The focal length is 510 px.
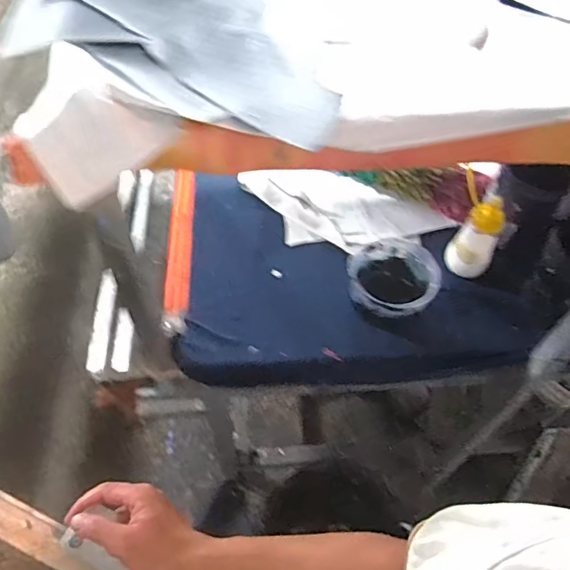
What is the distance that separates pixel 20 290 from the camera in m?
1.87

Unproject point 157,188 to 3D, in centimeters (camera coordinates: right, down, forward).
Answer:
(-23.2, -17.6, 93.6)

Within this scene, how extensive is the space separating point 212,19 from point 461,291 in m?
0.59

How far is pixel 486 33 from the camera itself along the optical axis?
0.49 m

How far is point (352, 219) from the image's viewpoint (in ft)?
3.02

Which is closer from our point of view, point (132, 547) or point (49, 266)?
point (132, 547)

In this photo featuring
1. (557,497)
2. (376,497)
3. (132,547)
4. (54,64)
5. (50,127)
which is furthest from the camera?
(557,497)

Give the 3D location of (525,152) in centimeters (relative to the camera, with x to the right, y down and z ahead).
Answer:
(25.4, -13.9, 54.1)

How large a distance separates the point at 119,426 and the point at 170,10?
1326 mm

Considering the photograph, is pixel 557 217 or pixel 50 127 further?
pixel 557 217

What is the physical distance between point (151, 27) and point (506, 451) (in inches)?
52.88

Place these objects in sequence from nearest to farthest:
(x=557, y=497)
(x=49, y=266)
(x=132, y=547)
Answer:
(x=132, y=547) → (x=557, y=497) → (x=49, y=266)

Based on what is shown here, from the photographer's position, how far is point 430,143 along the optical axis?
432 mm

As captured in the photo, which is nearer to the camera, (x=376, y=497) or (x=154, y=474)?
(x=376, y=497)

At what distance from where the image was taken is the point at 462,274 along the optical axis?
857mm

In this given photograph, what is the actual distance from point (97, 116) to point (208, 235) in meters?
0.51

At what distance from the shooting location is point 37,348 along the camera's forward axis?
5.687 ft

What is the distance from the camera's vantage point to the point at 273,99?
0.40 m

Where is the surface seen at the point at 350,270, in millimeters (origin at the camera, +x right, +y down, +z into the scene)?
(97, -21, 764)

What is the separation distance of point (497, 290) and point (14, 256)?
1.74m

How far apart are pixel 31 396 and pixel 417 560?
1556 mm

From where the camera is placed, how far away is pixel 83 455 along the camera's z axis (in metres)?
1.52

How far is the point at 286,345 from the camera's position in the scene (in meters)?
0.77
